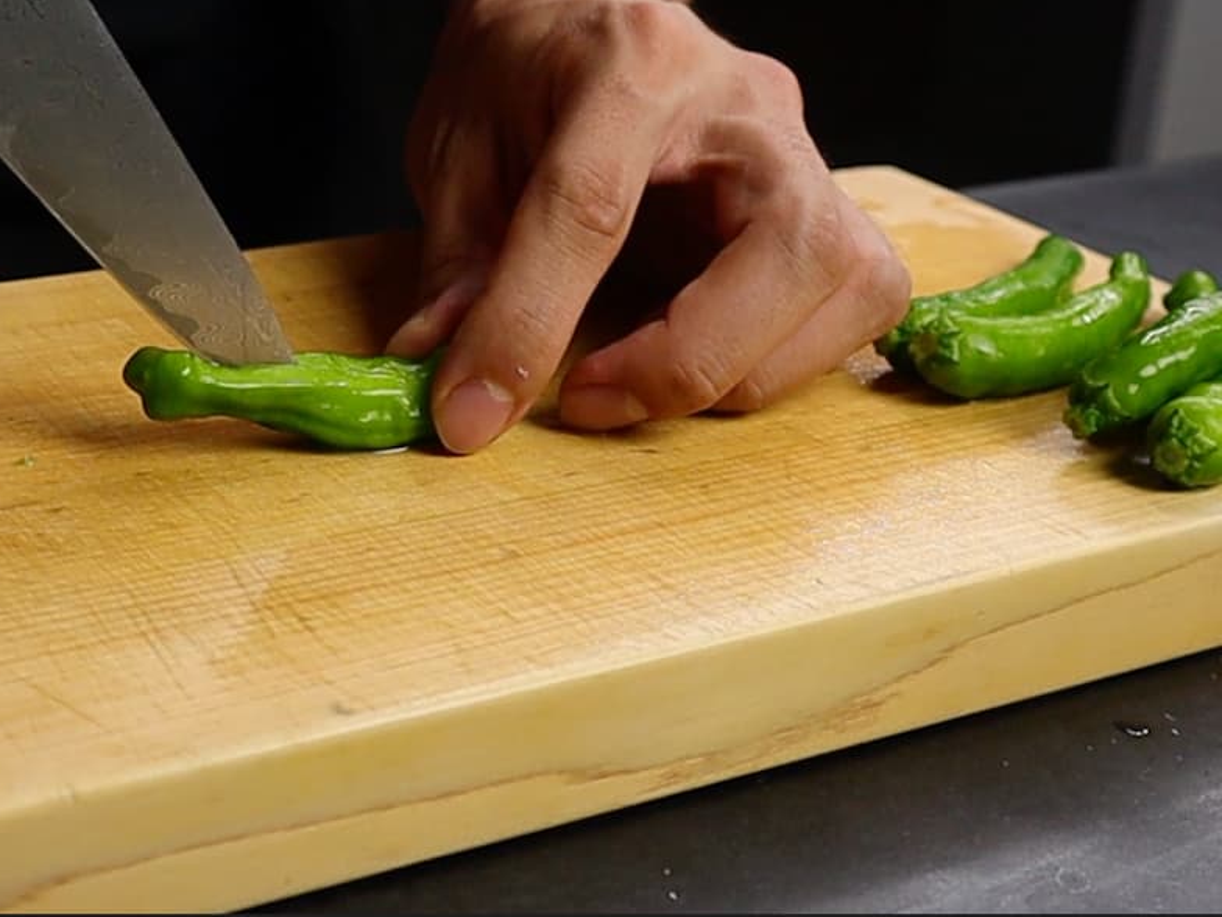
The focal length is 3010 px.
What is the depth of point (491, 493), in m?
0.61
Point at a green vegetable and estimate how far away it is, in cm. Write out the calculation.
Location: (293, 395)
Edges: (125, 381), (427, 406)
Size in the image = √((427 - 125)² + (406 - 381)²) = 303 px
Real size ≈ 6.3 cm
Depth = focal length · real size / size in the image = 3010 · 6.3 / 303 = 62.6 cm
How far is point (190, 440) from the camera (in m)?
0.63
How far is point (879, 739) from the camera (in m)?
0.59
